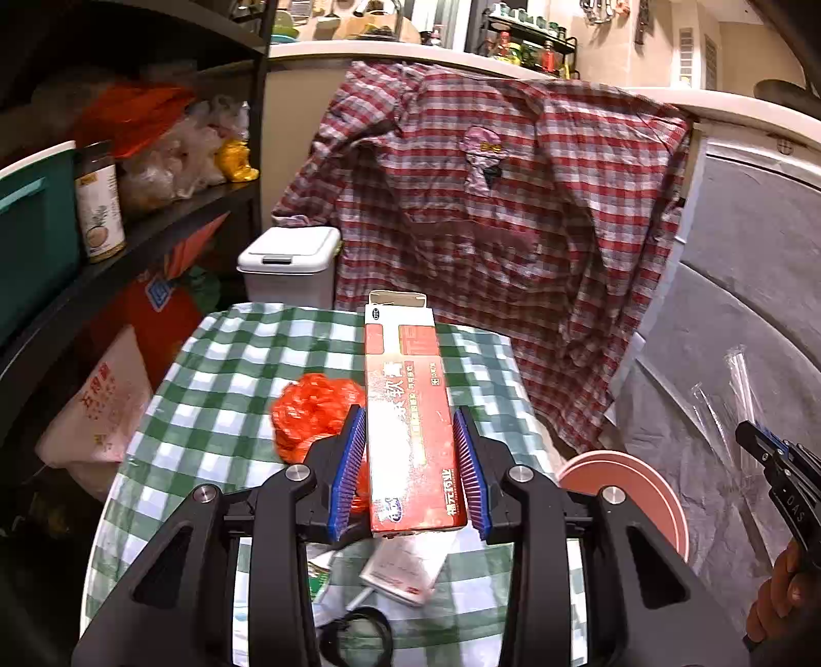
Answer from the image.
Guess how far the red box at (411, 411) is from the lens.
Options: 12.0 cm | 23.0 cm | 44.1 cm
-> 12.0 cm
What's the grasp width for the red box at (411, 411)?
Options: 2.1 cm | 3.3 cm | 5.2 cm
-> 3.3 cm
